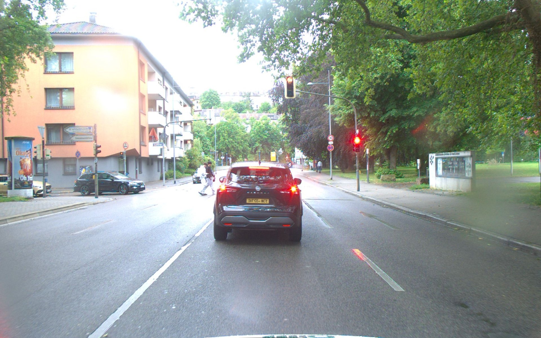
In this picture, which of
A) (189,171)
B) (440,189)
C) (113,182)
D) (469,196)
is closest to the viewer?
(469,196)

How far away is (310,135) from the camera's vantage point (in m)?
58.1

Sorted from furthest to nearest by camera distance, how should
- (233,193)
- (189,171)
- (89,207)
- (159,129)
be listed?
(189,171), (159,129), (89,207), (233,193)

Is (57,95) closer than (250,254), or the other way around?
(250,254)

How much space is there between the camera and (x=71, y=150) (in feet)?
122

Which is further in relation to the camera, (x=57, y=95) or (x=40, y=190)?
(x=57, y=95)

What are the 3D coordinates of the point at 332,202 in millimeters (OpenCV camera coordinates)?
(2558, 1509, 20132)

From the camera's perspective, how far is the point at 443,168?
2346cm

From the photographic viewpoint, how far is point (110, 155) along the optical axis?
37474 millimetres

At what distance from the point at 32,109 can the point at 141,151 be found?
29.8 ft

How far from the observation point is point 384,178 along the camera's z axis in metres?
34.0

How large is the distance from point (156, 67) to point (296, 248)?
4278cm

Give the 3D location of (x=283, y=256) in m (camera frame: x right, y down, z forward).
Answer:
(0.15, 1.52, 8.03)

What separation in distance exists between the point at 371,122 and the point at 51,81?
2679cm

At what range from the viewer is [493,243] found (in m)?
9.41

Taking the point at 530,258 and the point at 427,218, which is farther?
the point at 427,218

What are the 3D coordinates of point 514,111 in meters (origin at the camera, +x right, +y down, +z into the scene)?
(12.43, -2.73, 23.57)

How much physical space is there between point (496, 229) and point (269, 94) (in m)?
59.3

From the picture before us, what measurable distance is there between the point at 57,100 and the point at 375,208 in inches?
1207

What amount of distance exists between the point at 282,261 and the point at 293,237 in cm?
124

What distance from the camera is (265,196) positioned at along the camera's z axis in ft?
28.9

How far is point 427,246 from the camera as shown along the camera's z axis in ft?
29.5

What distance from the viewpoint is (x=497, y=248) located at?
29.0ft
